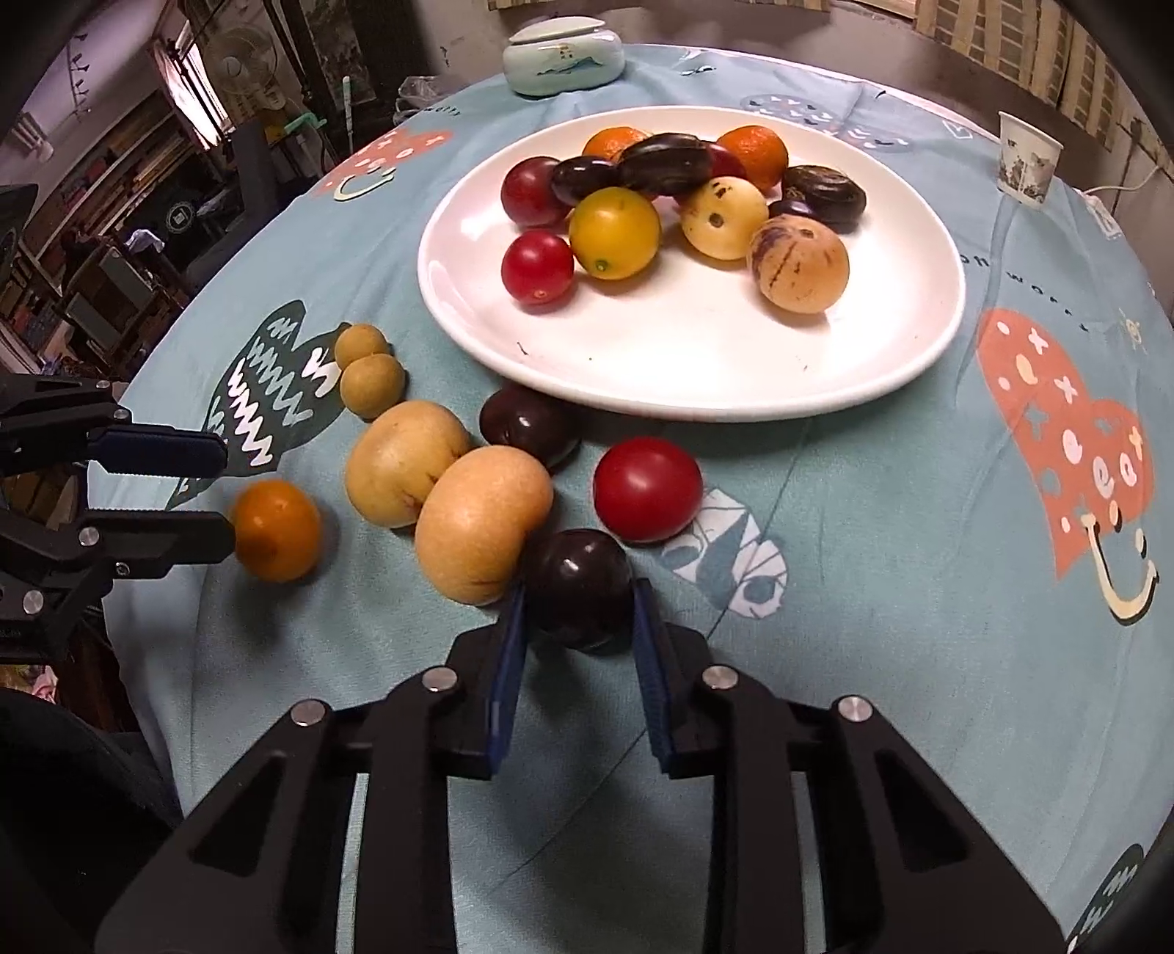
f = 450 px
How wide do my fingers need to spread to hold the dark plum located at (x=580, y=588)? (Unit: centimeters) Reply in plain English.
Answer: The span of the dark plum located at (x=580, y=588) from edge to edge is 2.7 cm.
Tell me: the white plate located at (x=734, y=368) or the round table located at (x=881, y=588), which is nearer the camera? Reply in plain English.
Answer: Weighing the white plate located at (x=734, y=368) against the round table located at (x=881, y=588) for camera distance, the nearer is the round table.
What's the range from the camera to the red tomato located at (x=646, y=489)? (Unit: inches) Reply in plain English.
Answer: The camera sees the red tomato located at (x=646, y=489) at a depth of 4.7 in.
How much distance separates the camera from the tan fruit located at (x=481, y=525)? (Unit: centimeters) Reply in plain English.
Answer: The distance between the lens and the tan fruit located at (x=481, y=525) is 10.9 cm.
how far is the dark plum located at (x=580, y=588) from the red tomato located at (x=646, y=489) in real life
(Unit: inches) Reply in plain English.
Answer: The distance from the red tomato located at (x=646, y=489) to the dark plum located at (x=580, y=588) is 1.3 in.
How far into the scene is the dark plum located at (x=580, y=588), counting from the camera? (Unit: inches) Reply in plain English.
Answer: Seen from the camera, the dark plum located at (x=580, y=588) lies at a depth of 4.1 in.
